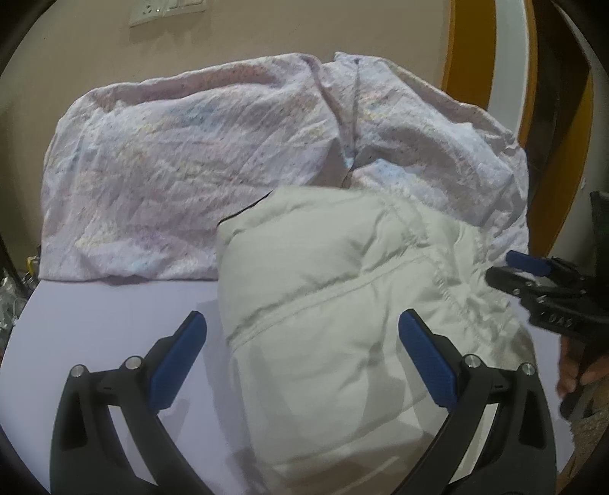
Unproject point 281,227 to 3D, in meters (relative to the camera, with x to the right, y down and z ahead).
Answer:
(-0.017, -0.016, 0.175)

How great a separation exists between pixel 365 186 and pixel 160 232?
306 millimetres

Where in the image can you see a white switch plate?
(167, 11)

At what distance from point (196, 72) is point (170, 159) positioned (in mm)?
136

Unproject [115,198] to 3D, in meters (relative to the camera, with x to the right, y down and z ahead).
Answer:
(-0.263, -0.070, 0.242)

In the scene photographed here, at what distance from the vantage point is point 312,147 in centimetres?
30.3

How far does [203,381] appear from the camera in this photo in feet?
0.567

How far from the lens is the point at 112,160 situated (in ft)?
0.740

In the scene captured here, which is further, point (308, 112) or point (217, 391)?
point (308, 112)

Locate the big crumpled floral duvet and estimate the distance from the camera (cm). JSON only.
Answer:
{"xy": [190, 163], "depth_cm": 25.9}

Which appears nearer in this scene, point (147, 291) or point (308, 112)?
point (147, 291)

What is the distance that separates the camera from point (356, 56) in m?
0.307

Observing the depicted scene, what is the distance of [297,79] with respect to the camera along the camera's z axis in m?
0.282

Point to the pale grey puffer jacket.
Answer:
(342, 312)

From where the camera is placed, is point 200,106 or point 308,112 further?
point 308,112

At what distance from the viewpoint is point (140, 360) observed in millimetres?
62

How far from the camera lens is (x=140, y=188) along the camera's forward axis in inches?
9.74

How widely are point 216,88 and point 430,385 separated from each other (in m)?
0.372

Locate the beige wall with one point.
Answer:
(95,50)

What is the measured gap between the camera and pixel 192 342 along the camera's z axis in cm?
9.1

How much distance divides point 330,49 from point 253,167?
0.285m
